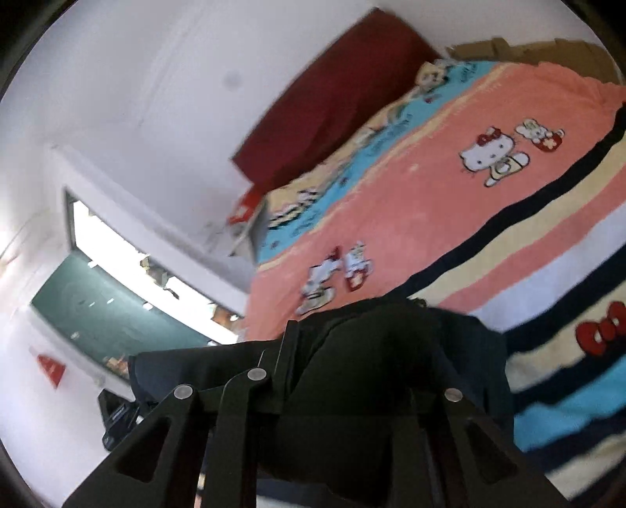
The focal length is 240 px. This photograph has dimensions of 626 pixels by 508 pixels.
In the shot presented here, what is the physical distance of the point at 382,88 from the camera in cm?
101.4

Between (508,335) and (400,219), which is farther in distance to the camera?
(400,219)

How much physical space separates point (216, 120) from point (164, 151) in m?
0.555

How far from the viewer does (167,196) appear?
134.6cm

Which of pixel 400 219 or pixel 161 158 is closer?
pixel 400 219

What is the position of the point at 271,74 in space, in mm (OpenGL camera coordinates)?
(-293, 1205, -1127)

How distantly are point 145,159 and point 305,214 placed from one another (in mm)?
1379

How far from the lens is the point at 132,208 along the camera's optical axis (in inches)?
44.41

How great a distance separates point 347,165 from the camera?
1.042 m

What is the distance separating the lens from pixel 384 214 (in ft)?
1.939

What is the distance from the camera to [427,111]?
0.694 metres

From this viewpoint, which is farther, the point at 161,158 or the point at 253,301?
the point at 161,158

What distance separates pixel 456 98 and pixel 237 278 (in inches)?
58.66

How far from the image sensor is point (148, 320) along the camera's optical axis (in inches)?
69.43

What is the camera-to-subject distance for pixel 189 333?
2014mm

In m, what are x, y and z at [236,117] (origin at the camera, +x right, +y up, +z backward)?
(-0.557, 1.015, -1.338)

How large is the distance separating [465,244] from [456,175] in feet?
0.665

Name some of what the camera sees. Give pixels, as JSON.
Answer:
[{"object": "green door", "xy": [106, 313]}]
